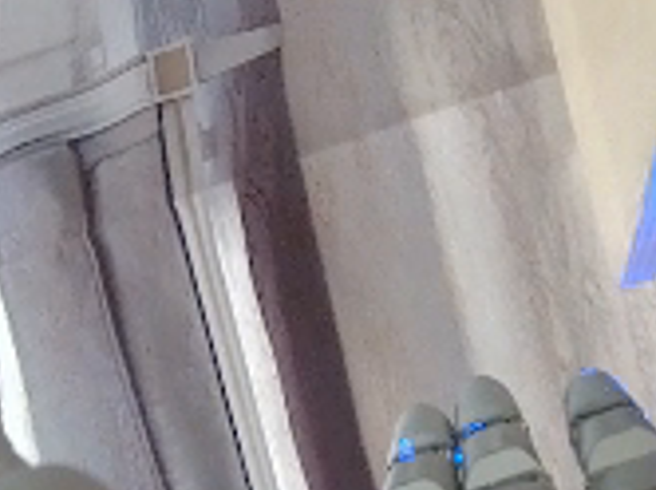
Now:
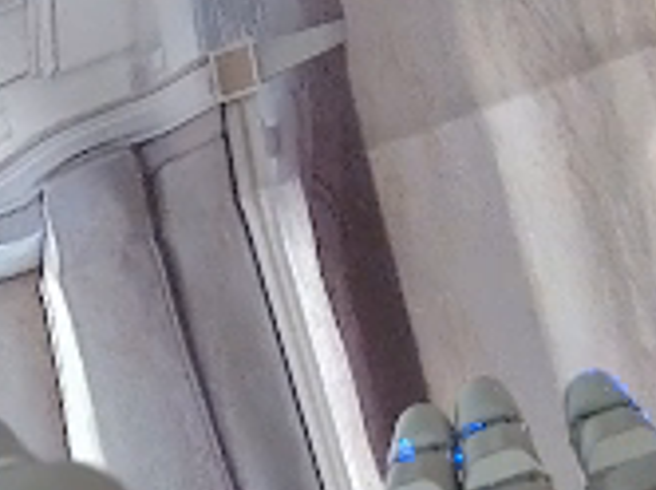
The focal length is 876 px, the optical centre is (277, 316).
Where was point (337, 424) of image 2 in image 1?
[264, 424]
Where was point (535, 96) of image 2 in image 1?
[462, 109]
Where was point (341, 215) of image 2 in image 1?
[273, 220]
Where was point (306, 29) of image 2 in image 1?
[243, 32]
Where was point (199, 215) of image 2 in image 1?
[133, 213]
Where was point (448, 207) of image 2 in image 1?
[376, 215]
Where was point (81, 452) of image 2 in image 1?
[15, 446]
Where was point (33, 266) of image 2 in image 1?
out of view
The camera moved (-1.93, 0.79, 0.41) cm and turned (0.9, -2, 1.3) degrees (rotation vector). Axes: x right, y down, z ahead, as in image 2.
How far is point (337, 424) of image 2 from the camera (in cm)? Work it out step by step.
In image 1: (264, 424)
Lens distortion: small, but non-square pixels can throw off triangulation
Depth ~ 42.9 cm
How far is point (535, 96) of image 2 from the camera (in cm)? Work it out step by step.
In image 1: (462, 109)
Lens distortion: small, but non-square pixels can throw off triangulation
Depth ~ 39.4 cm
